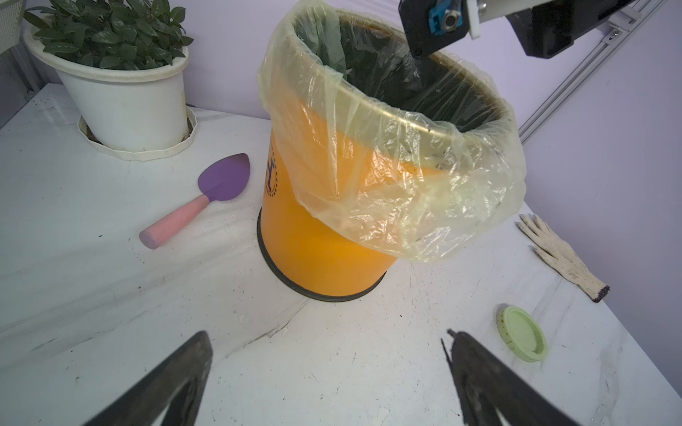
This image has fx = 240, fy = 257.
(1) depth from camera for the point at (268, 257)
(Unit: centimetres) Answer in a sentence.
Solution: It's roughly 34.5 centimetres from the lens.
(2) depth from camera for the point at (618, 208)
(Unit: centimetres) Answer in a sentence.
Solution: It's roughly 55.3 centimetres from the lens.
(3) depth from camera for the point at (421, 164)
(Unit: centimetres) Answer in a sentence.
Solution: It's roughly 15.5 centimetres from the lens.
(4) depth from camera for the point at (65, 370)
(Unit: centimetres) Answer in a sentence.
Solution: It's roughly 22.5 centimetres from the lens.
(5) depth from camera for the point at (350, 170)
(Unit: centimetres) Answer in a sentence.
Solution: It's roughly 16.6 centimetres from the lens.
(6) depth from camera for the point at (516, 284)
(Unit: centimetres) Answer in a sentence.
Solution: It's roughly 47.9 centimetres from the lens.
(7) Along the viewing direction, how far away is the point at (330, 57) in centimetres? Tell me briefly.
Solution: Approximately 28.0 centimetres.
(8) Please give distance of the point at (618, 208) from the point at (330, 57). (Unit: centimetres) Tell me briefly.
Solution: Roughly 73.4 centimetres in a straight line.
